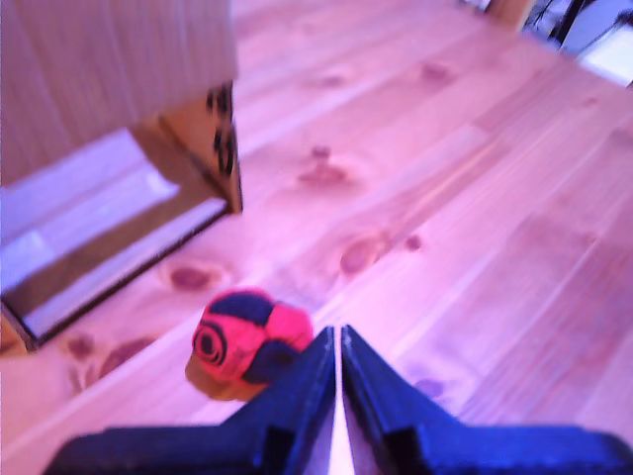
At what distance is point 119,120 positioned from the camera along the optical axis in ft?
0.62

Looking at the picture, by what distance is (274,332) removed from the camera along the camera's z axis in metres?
0.21

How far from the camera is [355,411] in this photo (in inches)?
3.77

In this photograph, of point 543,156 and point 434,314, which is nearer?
point 434,314

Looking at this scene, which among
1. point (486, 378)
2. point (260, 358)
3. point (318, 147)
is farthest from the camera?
point (318, 147)

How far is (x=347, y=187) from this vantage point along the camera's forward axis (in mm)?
334

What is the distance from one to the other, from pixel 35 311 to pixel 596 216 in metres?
0.38

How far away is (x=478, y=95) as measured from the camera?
0.43 m

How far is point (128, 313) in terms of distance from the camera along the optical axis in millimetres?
255

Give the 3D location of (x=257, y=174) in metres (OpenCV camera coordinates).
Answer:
(-0.046, -0.050, 0.334)

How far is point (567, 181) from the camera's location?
1.175 feet

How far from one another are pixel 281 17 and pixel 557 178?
0.33 meters

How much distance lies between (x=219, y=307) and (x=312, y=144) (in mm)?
187

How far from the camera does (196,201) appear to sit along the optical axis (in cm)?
29.1

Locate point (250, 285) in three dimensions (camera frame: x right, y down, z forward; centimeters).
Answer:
(-4.2, 2.7, 27.4)

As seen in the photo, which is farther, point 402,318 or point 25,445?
point 402,318

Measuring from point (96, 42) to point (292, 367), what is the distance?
0.14 m

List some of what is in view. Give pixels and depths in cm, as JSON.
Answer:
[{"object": "footbag", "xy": [239, 337], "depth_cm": 20.5}, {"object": "dice tower", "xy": [110, 89], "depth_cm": 18.0}]
